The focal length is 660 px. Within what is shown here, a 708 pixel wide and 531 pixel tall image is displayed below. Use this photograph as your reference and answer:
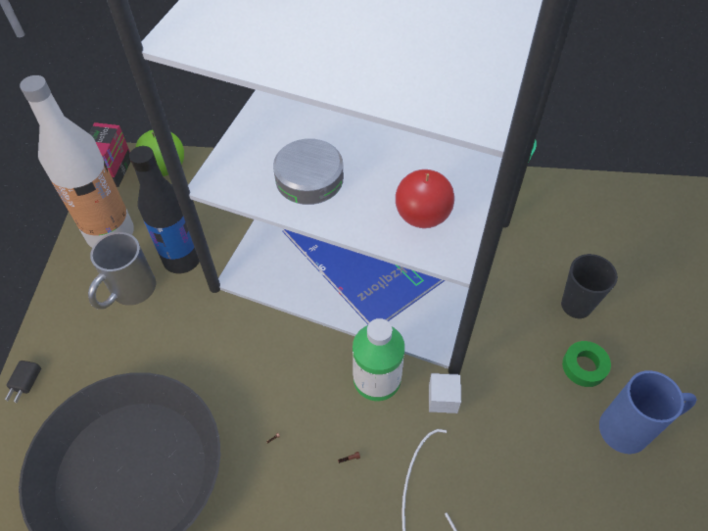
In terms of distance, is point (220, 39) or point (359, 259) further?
point (359, 259)

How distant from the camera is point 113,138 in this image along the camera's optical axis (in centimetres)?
107.7

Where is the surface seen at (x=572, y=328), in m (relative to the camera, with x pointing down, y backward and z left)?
(0.092, -0.962, -0.319)

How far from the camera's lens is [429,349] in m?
0.937

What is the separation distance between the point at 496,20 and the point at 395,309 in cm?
43.4

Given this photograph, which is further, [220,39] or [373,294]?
[373,294]

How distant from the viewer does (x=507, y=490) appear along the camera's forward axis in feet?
2.735

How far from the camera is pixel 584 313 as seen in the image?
3.134ft

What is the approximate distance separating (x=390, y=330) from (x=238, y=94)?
1581 millimetres

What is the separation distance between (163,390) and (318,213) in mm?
322

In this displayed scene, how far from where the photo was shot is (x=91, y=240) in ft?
3.371

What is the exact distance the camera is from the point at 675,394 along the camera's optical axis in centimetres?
79.4

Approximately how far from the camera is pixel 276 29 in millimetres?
662

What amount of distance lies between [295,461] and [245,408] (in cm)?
10.2

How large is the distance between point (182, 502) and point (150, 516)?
0.134ft

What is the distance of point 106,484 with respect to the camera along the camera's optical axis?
83.9 cm

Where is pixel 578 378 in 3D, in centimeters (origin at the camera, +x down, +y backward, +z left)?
(15.5, -90.1, -30.7)

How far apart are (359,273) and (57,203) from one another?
1.290 metres

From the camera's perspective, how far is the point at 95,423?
88.4 cm

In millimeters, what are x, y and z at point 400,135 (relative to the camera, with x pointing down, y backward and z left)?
(-172, -876, -61)
